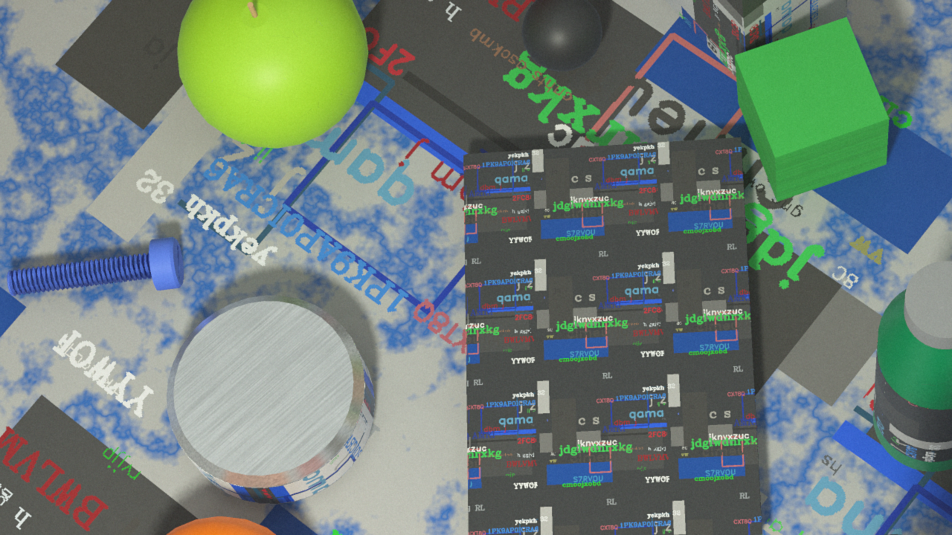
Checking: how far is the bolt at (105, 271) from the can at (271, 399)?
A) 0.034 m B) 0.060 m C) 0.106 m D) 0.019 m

C

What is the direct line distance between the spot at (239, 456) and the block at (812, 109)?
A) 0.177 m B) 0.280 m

B

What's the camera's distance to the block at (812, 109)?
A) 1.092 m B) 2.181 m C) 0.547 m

A

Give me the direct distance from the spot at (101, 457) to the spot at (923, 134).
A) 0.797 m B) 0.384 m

B

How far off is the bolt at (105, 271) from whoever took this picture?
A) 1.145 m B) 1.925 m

A

